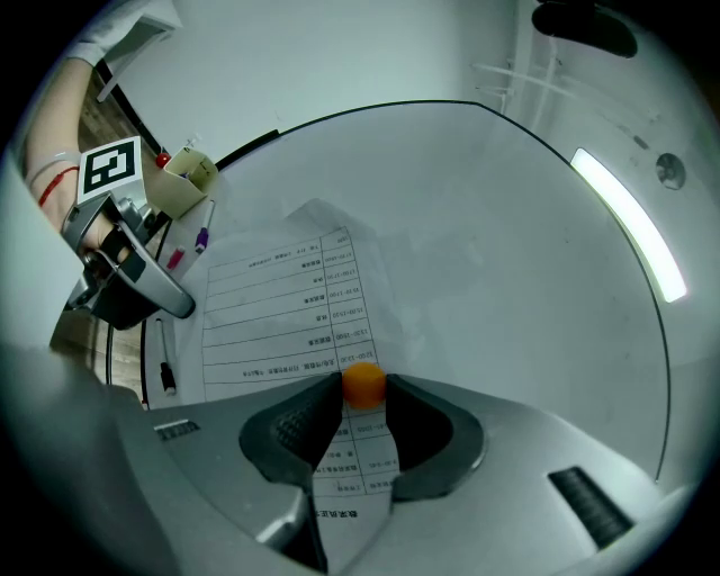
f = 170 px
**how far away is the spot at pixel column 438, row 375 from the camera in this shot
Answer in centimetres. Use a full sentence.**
The spot at pixel column 438, row 375 sits 10.2 cm from the camera.

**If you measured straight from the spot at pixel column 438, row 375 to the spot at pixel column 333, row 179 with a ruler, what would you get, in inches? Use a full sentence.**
The direct distance between the spot at pixel column 438, row 375 and the spot at pixel column 333, row 179 works out to 9.0 in.

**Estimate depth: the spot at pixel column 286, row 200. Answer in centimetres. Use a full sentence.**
From the viewpoint of this photo, the spot at pixel column 286, row 200 is 18.5 cm away.

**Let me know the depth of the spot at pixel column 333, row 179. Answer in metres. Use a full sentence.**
The camera is separated from the spot at pixel column 333, row 179 by 0.187 m.

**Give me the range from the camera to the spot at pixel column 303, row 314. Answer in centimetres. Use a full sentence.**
The distance between the lens and the spot at pixel column 303, row 314 is 13.0 cm.

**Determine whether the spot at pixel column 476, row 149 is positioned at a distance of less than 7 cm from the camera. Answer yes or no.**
no

